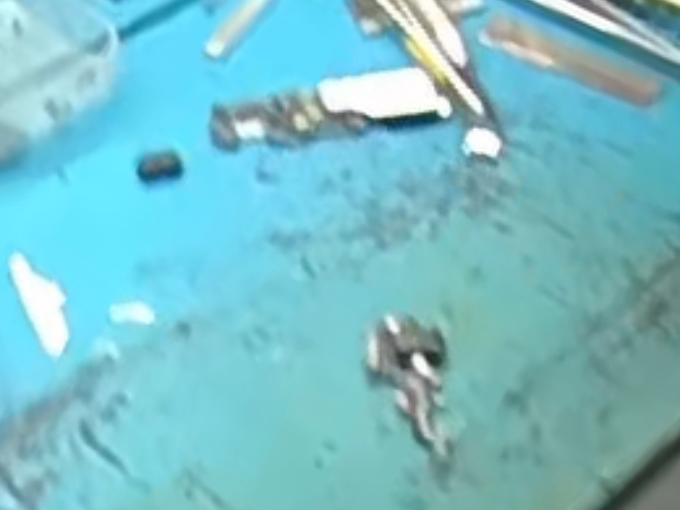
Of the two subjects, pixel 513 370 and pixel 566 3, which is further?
pixel 566 3

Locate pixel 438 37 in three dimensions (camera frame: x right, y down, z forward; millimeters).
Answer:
(28, -63, 481)

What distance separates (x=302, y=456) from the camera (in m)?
0.379

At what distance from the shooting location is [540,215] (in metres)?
0.436

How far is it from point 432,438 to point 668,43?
0.543ft

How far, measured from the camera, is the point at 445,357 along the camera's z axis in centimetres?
39.8

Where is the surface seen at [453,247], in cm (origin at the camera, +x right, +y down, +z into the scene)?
(2.9, -0.2, 42.9)

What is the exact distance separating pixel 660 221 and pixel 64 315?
0.154 metres

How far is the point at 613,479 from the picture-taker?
0.373 meters

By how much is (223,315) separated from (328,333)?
0.027m

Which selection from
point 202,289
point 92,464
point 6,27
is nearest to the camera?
point 92,464

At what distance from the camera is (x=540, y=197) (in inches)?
17.37

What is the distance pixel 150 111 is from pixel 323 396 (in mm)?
115

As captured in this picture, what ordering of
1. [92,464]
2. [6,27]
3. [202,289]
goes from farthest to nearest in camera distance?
[6,27]
[202,289]
[92,464]

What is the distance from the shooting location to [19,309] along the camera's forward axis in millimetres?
408

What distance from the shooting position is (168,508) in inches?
14.49

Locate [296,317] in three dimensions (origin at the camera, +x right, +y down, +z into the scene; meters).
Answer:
(-0.011, 0.015, 0.410)

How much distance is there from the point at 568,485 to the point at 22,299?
0.141m

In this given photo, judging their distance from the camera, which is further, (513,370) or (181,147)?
(181,147)

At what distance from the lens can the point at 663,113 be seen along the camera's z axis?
465 millimetres

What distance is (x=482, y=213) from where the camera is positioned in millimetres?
437

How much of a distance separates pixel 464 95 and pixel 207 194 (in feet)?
0.262

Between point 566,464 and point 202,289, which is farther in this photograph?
point 202,289
